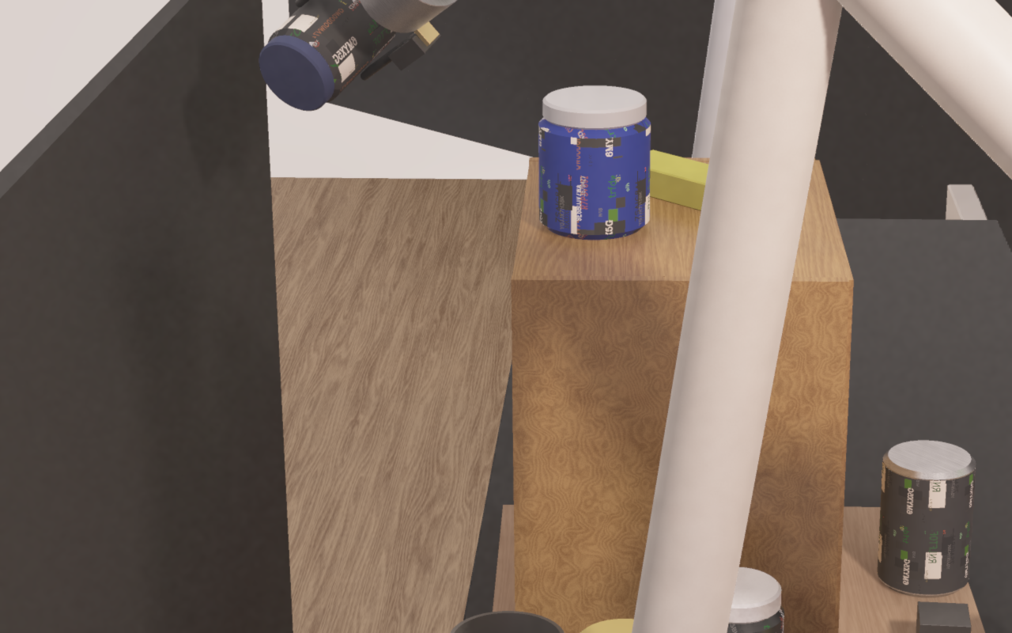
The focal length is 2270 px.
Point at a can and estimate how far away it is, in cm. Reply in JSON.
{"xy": [926, 518], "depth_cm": 180.3}
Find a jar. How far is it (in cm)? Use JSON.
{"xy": [321, 51], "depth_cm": 206.7}
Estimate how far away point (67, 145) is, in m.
1.87
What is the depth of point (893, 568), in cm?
183.3
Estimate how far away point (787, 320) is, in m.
1.61
